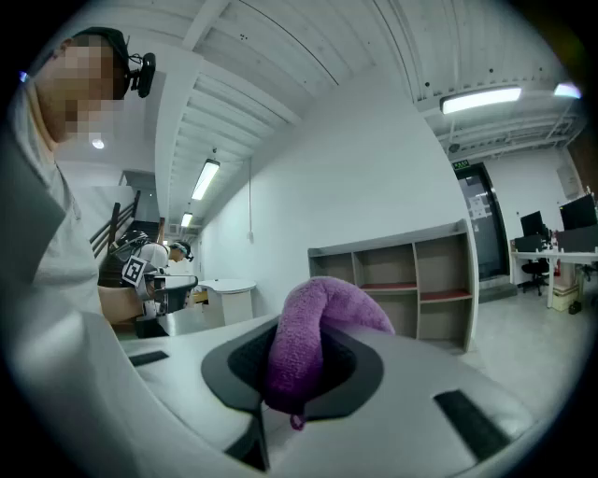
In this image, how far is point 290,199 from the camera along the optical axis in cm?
129.3

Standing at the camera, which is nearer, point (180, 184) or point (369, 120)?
point (369, 120)

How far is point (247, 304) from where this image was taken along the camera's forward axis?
1.275 meters

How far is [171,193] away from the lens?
2363 millimetres

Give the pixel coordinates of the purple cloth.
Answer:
(305, 345)

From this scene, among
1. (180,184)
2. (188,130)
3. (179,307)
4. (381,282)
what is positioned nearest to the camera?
(179,307)

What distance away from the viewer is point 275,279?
136.9 cm

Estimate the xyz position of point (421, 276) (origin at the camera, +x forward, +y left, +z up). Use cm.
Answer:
(57.6, -63.2, -20.0)

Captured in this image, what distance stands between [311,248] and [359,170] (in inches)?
25.04

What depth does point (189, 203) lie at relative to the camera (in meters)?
2.905

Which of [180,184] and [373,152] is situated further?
[180,184]

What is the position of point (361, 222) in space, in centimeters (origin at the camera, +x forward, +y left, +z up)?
(84.4, -39.1, 9.8)

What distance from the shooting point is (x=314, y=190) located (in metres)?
1.108

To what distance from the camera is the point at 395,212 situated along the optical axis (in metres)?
0.703

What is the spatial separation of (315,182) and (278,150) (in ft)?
2.521

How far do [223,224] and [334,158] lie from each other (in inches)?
90.00

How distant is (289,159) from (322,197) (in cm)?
65.3

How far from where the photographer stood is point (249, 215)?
5.929 feet
